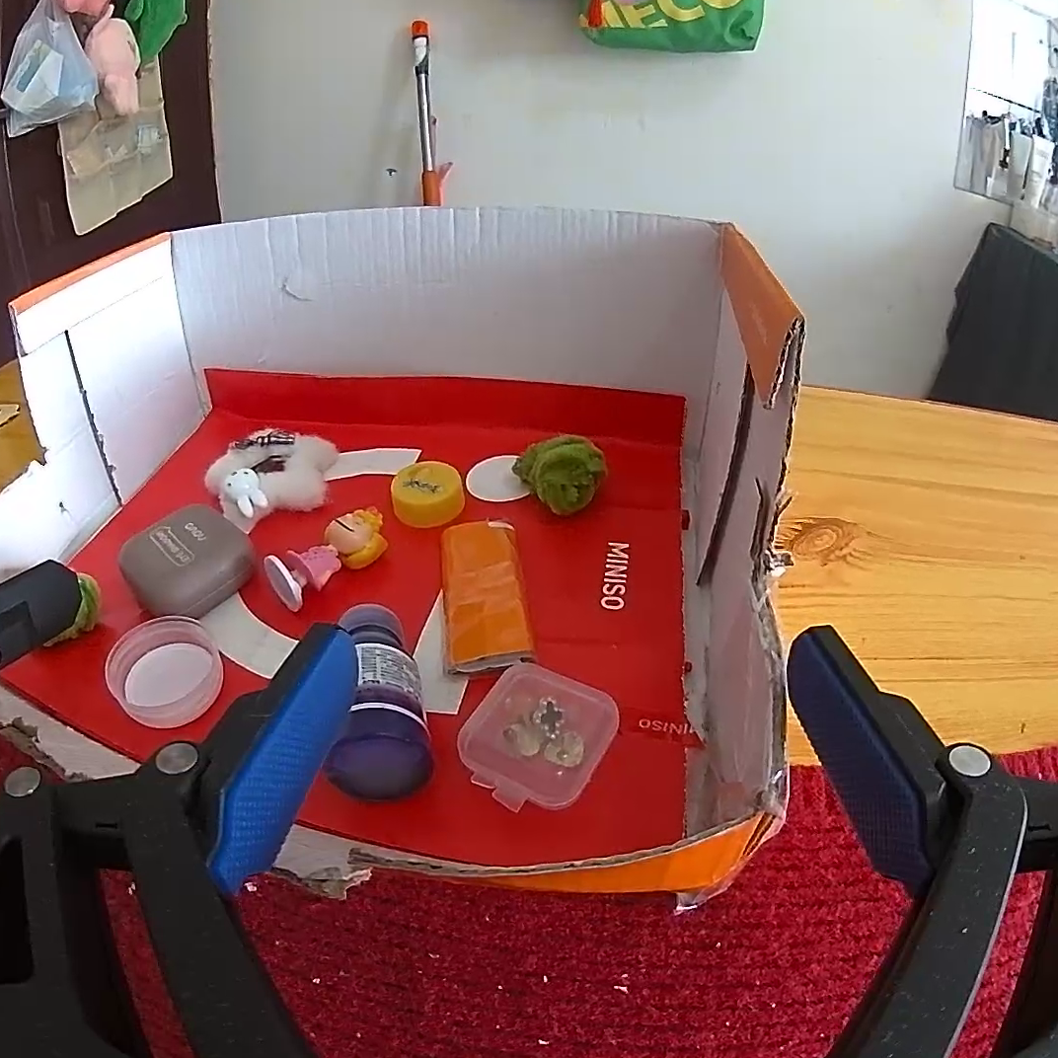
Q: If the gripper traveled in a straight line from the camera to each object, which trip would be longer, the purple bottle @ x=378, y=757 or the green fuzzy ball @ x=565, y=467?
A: the green fuzzy ball
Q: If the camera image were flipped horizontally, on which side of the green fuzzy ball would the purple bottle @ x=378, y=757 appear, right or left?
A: right
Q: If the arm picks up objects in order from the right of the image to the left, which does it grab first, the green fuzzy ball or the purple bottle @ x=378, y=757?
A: the green fuzzy ball
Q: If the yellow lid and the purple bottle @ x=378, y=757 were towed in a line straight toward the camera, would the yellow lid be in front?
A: no
